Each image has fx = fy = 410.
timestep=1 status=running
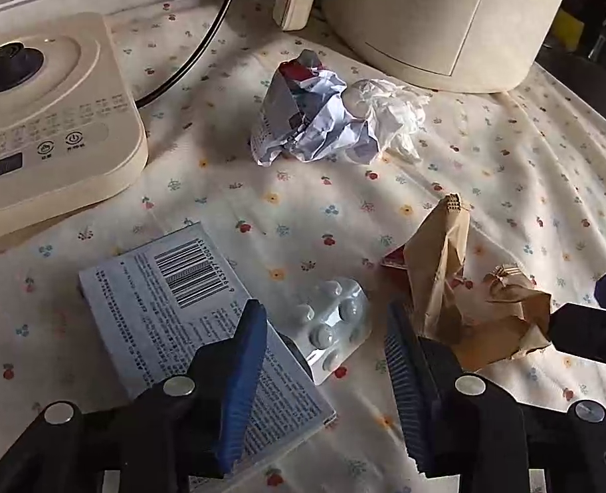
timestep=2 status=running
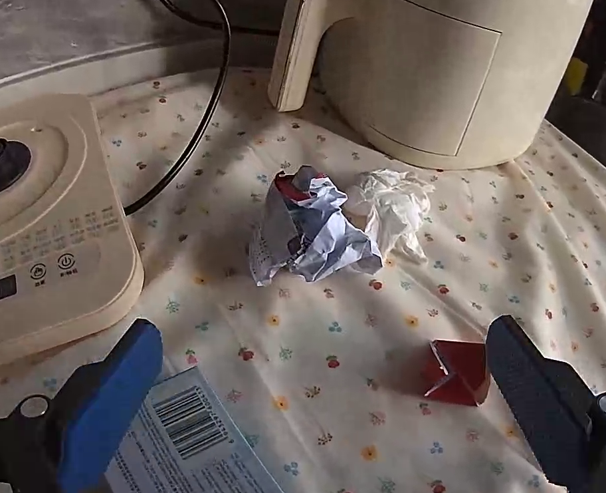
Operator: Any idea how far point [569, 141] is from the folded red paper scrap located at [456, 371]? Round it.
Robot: ~37 centimetres
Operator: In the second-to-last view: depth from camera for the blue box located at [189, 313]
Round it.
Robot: ~16 centimetres
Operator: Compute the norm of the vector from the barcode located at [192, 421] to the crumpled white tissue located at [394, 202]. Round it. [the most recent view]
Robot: ~18 centimetres
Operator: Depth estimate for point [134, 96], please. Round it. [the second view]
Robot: ~32 centimetres
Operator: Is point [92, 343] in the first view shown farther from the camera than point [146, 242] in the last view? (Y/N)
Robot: N
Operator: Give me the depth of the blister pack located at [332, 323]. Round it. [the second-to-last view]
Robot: ~16 centimetres
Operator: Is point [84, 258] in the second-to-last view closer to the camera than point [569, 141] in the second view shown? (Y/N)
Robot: Y
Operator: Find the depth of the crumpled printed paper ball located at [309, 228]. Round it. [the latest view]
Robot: ~21 centimetres
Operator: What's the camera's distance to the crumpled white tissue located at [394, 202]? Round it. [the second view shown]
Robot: ~26 centimetres
